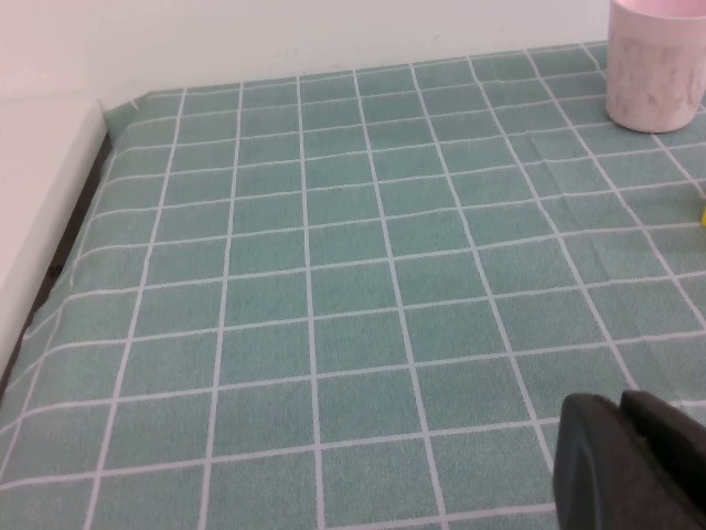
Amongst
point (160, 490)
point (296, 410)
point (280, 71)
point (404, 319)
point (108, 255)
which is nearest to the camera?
point (160, 490)

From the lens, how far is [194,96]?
1.966ft

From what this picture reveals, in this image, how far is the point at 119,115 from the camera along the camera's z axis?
0.615m

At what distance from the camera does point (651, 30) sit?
42.9cm

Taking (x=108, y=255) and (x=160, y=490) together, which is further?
(x=108, y=255)

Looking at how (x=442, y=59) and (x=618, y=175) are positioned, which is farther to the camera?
(x=442, y=59)

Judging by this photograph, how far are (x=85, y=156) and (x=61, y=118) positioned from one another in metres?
0.046

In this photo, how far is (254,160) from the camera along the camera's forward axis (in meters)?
0.507

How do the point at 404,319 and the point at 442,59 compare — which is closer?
the point at 404,319

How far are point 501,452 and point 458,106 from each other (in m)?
0.329

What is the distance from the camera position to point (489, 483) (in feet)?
0.937

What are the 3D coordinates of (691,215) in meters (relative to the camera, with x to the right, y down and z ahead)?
(0.204, -0.035, 0.412)

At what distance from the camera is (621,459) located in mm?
90

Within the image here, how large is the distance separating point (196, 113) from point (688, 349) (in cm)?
42.2

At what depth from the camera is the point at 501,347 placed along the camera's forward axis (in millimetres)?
343

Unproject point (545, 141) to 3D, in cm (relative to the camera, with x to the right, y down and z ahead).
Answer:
(13.9, -9.6, 49.2)

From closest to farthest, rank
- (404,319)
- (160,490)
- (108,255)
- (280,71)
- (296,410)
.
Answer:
(160,490), (296,410), (404,319), (108,255), (280,71)

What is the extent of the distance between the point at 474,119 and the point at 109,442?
0.357 metres

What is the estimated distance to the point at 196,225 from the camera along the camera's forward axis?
447 mm

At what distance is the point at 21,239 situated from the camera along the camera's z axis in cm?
44.3

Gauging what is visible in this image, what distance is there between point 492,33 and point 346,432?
1.408 feet

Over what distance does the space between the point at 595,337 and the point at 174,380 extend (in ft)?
0.706

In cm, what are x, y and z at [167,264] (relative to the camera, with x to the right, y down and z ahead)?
(-11.7, -0.6, 41.8)
